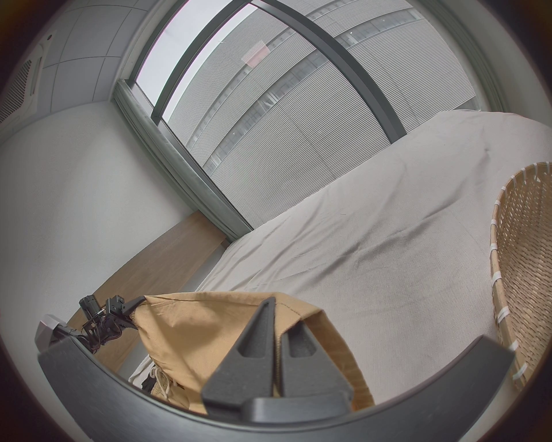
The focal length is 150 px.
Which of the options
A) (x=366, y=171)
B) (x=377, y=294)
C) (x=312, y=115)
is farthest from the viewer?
(x=312, y=115)

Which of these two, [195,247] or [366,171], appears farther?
[195,247]

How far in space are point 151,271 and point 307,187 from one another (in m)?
1.294

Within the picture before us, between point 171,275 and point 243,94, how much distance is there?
145.0 centimetres

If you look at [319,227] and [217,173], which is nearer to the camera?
[319,227]

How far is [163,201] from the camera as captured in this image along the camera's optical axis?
117.3 centimetres

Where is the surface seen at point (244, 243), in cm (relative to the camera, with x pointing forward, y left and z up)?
(111.3, 23.2, -16.9)

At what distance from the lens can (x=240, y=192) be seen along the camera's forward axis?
51.94 inches

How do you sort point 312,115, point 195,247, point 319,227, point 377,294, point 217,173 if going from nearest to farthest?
point 377,294 < point 319,227 < point 312,115 < point 195,247 < point 217,173

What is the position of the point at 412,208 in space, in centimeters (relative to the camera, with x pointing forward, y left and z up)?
(26.8, -31.7, 2.9)

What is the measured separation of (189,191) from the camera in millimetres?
1243

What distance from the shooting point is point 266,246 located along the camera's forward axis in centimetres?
74.7

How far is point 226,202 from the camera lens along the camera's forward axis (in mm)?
1368

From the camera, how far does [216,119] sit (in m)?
1.063

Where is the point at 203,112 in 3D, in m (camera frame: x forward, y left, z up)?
(1.055, 0.639, 0.959)

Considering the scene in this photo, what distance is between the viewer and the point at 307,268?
384 mm

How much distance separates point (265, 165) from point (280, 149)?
0.176 meters

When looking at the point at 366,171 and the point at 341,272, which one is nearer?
the point at 341,272

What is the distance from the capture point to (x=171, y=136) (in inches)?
46.98

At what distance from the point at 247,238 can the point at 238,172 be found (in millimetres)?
568

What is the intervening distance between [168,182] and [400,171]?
1775 millimetres

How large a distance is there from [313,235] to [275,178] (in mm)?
768

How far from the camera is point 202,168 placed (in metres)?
1.323
